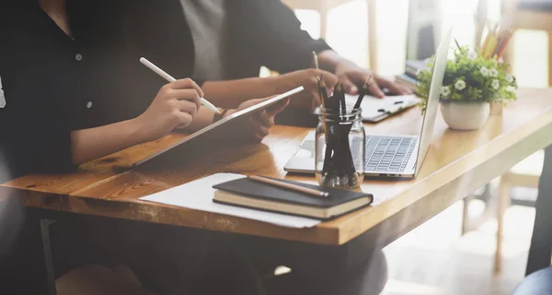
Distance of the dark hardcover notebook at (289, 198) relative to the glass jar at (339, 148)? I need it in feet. 0.4 feet.
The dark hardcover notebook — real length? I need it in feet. 0.6 feet.
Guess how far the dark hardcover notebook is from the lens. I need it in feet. 3.8 feet.
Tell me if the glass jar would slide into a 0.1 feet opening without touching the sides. No.
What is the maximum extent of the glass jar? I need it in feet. 0.3 feet.
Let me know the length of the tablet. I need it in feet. 0.8 feet.
